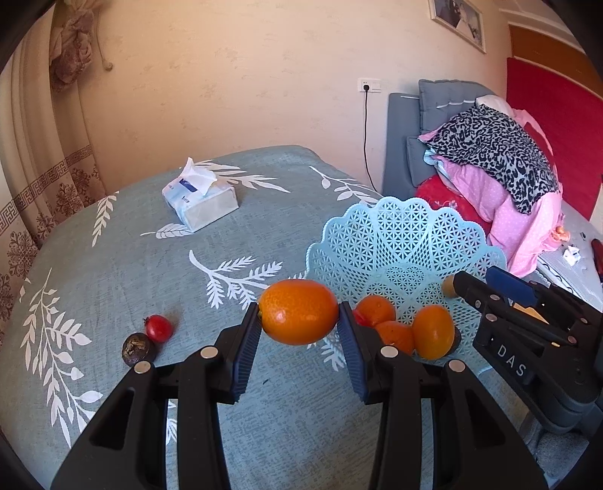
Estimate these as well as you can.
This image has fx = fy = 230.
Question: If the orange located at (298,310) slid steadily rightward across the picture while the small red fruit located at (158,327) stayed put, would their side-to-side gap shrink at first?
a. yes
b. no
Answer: b

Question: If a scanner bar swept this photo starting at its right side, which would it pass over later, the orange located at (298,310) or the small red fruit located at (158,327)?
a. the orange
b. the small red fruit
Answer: b

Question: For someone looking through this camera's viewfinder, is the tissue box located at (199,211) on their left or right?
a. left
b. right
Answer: a

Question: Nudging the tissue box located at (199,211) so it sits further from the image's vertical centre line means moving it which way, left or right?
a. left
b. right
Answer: a

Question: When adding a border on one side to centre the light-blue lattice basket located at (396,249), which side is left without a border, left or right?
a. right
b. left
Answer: b

